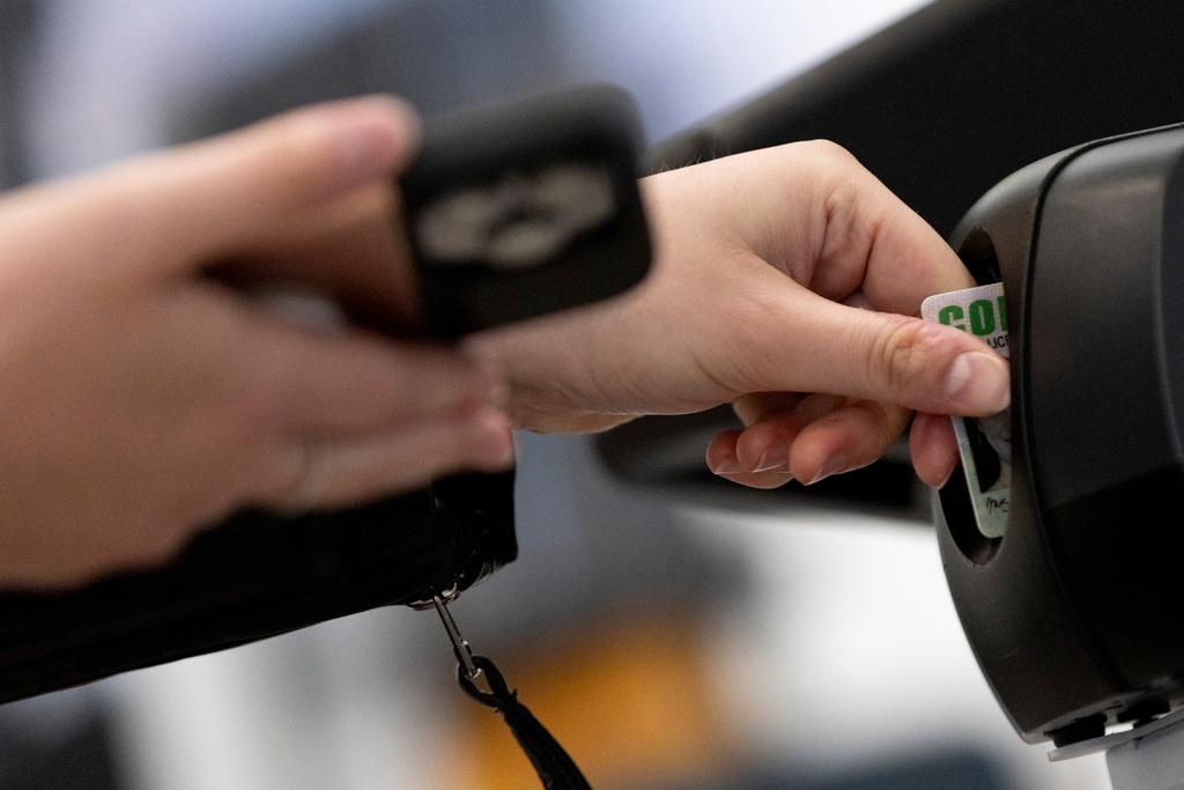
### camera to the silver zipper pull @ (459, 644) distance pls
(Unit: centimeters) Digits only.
42.0

